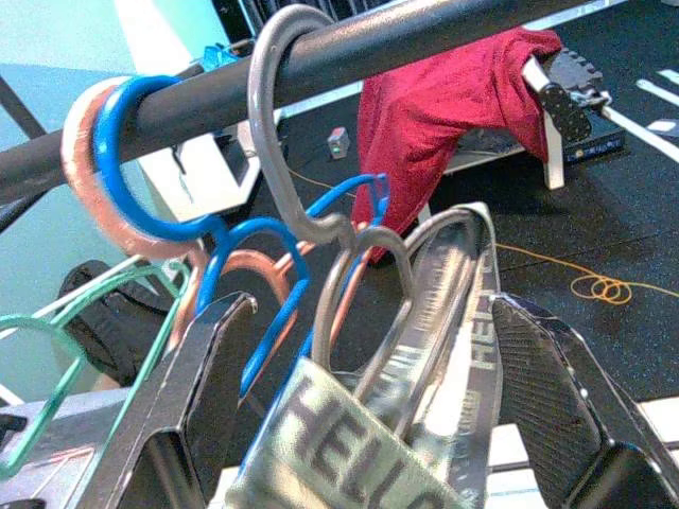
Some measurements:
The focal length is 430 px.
Question: From the viewpoint of this shot, is pixel (333, 40) under 30 cm away?
Answer: Yep

Question: From the viewpoint of this shot, is pixel (485, 58) under 75 cm away?
Answer: Nope

Question: From the viewpoint of this shot, is pixel (582, 371) under 3.9 cm away?
Answer: Nope

Question: From the viewpoint of this shot, is pixel (135, 299) under 300 cm away?
Answer: Yep

Question: From the viewpoint of this shot, is pixel (372, 62) under 5 cm away?
Answer: Nope

Question: From the viewpoint of this shot, is pixel (495, 23) under 20 cm away?
Answer: Yep

